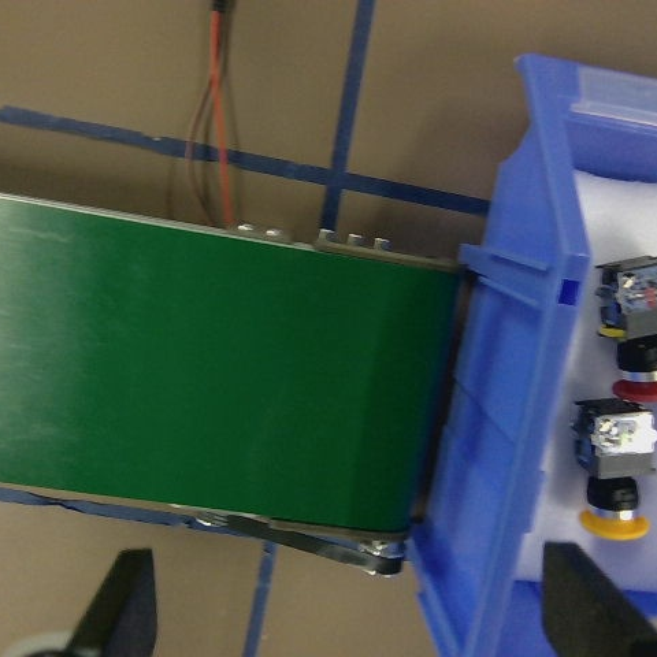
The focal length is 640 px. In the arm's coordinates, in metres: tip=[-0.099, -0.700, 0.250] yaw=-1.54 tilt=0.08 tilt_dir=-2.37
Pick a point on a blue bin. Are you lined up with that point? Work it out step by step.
Blue bin: at (609, 123)
Going straight down, the gripper lands at: (304, 386)
Gap right in the picture ≈ 0.155 m
Gap up in the picture ≈ 0.130 m
Picture right, in the arm's axes = (cos(yaw), sin(yaw)) = (cos(-1.54), sin(-1.54)) = (0.031, -1.000)
Picture up, in the arm's axes = (-sin(yaw), cos(yaw)) = (1.000, 0.031)
Move = gap right * picture right + gap up * picture up = 0.155 * (0.031, -1.000) + 0.130 * (1.000, 0.031) = (0.135, -0.151) m
Target = tip + move = (-0.099, -0.700) + (0.135, -0.151) = (0.036, -0.851) m
Length of the move = sqrt(0.135^2 + (-0.151)^2) = 0.203 m
Lined up (within 0.02 m)? 0.203 >= 0.02, so no
